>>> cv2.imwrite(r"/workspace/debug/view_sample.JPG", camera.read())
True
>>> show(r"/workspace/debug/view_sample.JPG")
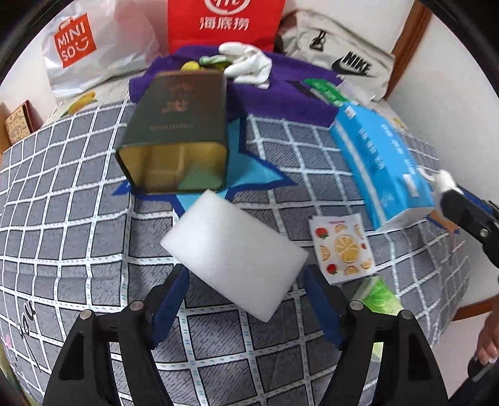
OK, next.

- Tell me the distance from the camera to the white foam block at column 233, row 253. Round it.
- 4 inches
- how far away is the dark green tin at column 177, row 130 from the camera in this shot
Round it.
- 4 inches
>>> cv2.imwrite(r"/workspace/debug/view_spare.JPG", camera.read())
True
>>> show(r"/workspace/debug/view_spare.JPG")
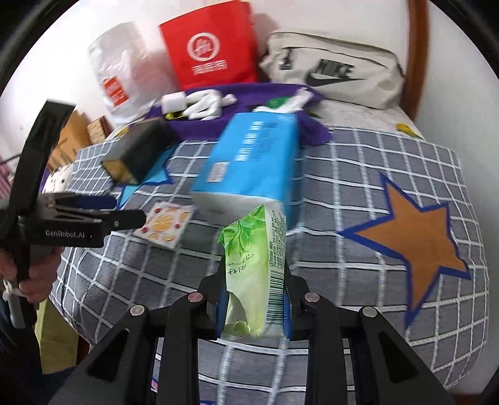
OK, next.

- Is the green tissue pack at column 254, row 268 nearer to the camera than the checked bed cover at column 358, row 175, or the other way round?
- The green tissue pack
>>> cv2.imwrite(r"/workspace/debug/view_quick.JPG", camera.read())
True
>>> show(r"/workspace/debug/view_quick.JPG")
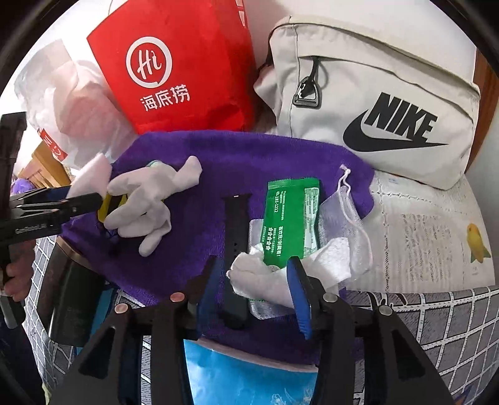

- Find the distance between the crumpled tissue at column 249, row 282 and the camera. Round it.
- 5 inches
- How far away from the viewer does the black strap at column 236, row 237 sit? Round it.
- 7 inches
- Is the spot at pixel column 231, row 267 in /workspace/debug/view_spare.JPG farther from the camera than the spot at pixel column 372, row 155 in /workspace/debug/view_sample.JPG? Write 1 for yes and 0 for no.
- 0
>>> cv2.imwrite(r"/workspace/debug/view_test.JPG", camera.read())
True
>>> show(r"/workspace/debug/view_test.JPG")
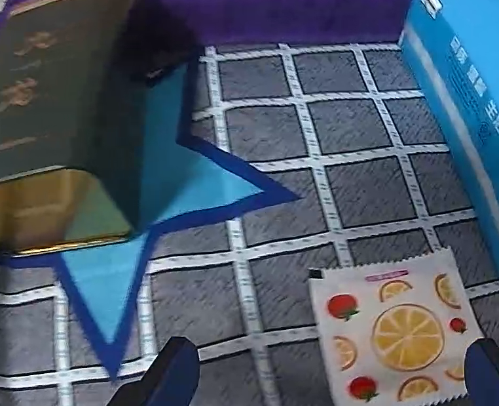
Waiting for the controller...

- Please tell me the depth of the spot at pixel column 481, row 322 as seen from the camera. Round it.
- 6 inches
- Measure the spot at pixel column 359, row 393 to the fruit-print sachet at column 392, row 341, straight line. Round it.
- 1 inch
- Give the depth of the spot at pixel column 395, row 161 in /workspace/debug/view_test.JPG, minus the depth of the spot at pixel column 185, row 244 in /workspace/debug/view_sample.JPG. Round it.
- 3 inches
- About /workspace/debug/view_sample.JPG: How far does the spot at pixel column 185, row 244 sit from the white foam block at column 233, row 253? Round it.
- 1 inch
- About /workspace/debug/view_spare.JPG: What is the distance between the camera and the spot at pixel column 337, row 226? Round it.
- 7 inches
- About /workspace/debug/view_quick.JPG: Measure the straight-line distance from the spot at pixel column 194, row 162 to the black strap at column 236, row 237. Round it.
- 4 inches
